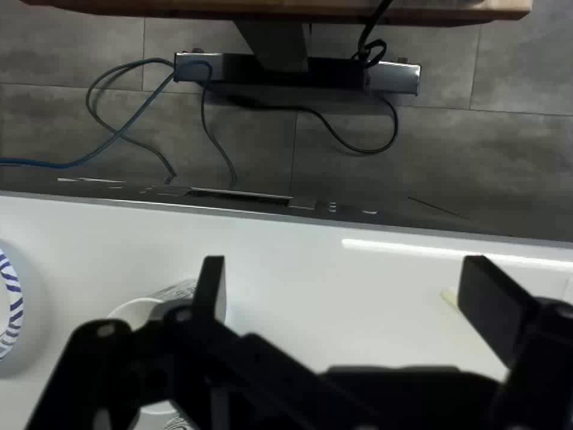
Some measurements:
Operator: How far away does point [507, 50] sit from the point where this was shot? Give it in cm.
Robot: 114.5
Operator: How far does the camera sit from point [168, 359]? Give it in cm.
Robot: 11.1
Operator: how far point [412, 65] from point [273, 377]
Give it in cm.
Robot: 113.5
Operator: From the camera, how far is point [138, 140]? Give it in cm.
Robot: 124.0
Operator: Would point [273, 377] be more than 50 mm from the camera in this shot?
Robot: Yep.
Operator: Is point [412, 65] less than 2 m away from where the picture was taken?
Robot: Yep.
